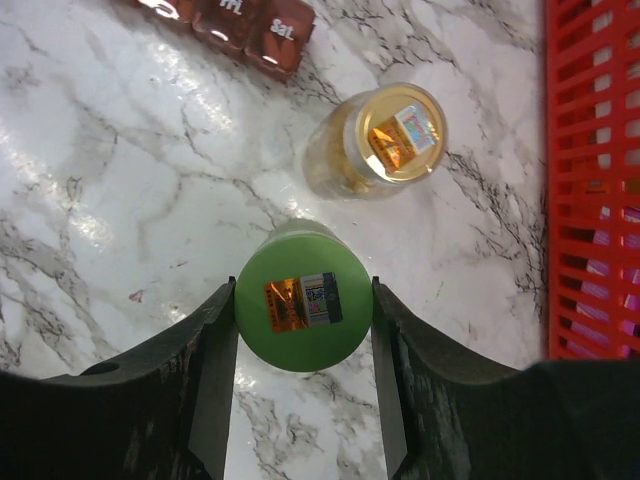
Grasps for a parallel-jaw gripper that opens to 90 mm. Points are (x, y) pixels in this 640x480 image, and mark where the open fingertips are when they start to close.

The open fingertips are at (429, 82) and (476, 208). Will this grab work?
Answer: No

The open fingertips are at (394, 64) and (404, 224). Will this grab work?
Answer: Yes

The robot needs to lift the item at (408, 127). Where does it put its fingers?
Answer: [[344, 76], [396, 211]]

